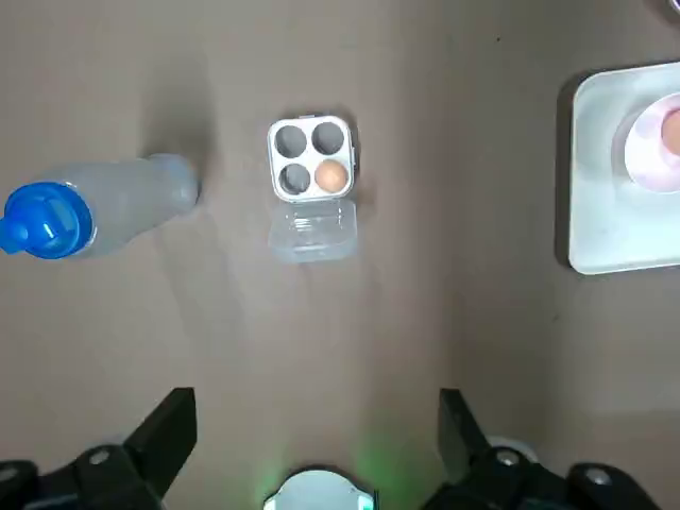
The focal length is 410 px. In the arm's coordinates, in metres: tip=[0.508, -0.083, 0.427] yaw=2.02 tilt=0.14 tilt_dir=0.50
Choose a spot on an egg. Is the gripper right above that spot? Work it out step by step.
Egg: at (332, 177)
Going straight down, the gripper lands at: (337, 226)
Offset right in the image ≈ -0.007 m
Offset up in the image ≈ 0.054 m
Image right, in the arm's axes = (cos(yaw), sin(yaw)) = (cos(2.02), sin(2.02)) = (-0.434, 0.901)
Image up, in the arm's axes = (-sin(yaw), cos(yaw)) = (-0.901, -0.434)
Move = offset right × image right + offset up × image up = -0.007 × (-0.434, 0.901) + 0.054 × (-0.901, -0.434) = (-0.046, -0.030) m
New position = tip + move = (0.508, -0.083) + (-0.046, -0.030) = (0.462, -0.113) m
Length of the move = √((-0.046)² + (-0.030)²) = 0.055 m
Lined up (within 0.02 m)? 0.055 ≥ 0.02, so no
